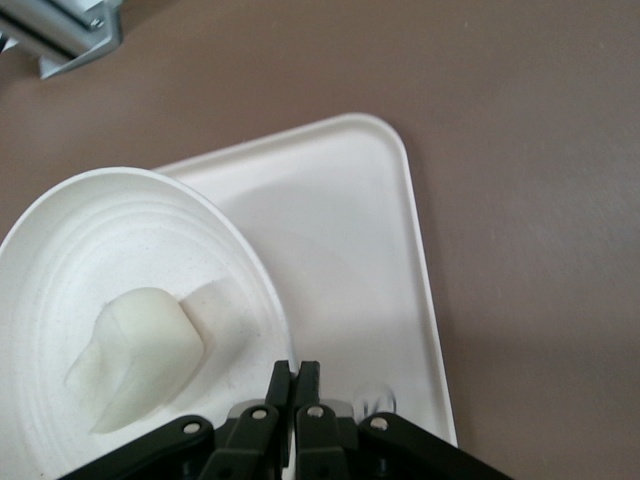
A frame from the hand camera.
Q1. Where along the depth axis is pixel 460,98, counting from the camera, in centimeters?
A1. I'd estimate 21.9 cm.

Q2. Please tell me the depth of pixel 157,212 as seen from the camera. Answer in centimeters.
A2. About 17.9 cm from the camera.

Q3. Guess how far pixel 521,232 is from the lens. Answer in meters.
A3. Somewhere near 0.202 m.

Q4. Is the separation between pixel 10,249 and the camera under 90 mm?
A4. No

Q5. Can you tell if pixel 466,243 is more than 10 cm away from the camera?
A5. Yes

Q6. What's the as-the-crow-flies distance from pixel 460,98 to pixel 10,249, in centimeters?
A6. It comes to 24.3 cm.

